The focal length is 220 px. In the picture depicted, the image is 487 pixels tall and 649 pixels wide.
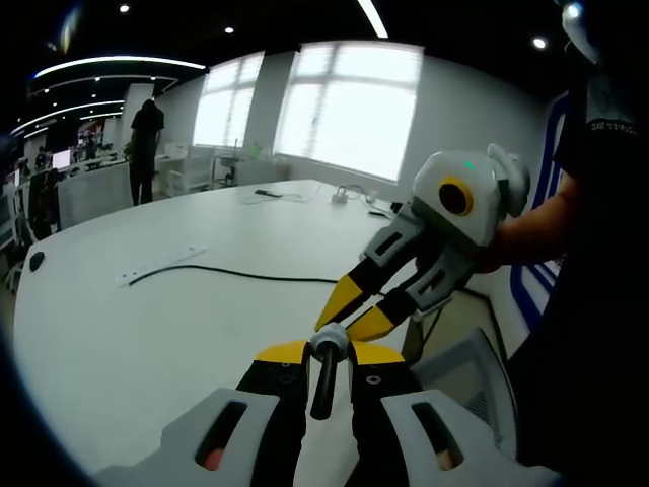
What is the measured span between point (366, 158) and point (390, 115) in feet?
2.05

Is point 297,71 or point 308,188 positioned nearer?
point 308,188

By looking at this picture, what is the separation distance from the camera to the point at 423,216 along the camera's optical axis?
0.543 feet

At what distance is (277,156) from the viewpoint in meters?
2.85

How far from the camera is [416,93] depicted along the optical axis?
1.83 m

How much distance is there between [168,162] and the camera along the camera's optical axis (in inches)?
96.02

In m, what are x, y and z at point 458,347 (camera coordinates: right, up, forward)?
(0.198, -0.154, 0.256)

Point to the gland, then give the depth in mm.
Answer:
(327, 348), 111 mm

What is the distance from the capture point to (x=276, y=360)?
0.08m

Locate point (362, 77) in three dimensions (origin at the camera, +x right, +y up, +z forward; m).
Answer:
(0.428, 2.102, 2.047)

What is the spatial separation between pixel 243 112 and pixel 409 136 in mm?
2696

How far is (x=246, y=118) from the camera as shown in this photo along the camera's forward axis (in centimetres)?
292.1

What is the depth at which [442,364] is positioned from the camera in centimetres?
26.6

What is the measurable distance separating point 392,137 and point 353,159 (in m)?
0.56

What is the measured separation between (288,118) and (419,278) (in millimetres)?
3174

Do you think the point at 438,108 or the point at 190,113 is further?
the point at 190,113

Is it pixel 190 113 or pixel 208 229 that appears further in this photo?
pixel 190 113

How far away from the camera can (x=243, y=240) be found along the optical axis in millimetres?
669
